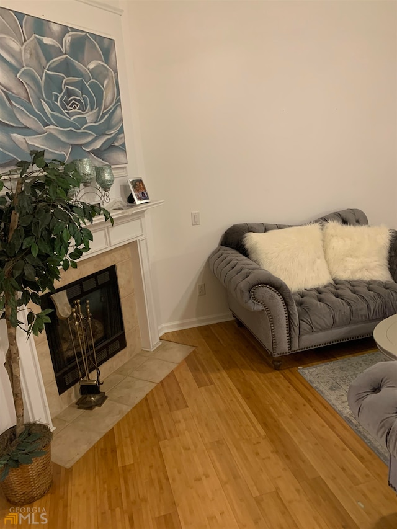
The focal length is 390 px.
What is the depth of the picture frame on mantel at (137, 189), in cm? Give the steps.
Opposite edges: (134, 178), (142, 203)
Real size ≈ 18.9 cm
Size in the image = √((142 - 134)² + (203 - 178)²) = 26 px
Distance = focal length × real size / size in the image = 390 × 18.9 / 26 = 283.5 cm
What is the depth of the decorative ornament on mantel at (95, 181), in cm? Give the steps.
Opposite edges: (93, 161), (84, 201)
Real size ≈ 25.1 cm
Size in the image = √((93 - 84)² + (201 - 161)²) = 41 px
Distance = focal length × real size / size in the image = 390 × 25.1 / 41 = 238.8 cm
